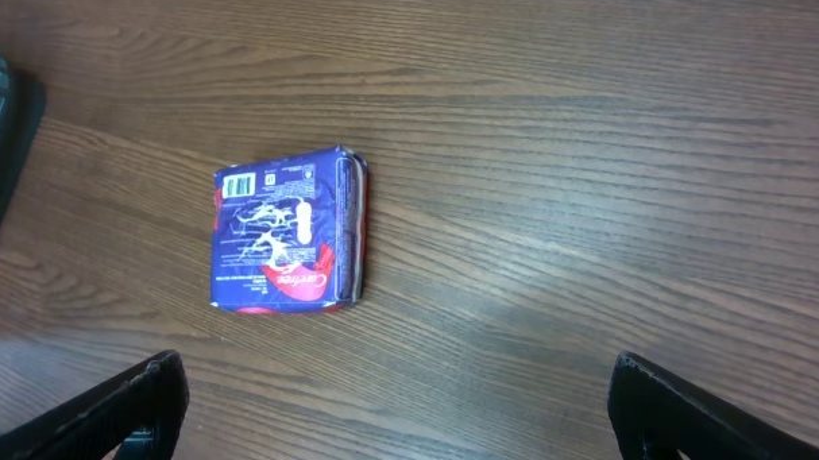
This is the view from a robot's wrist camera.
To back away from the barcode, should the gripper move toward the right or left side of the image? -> Right.
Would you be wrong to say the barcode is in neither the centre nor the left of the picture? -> Yes.
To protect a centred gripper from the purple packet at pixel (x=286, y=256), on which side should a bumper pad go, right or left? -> Left.
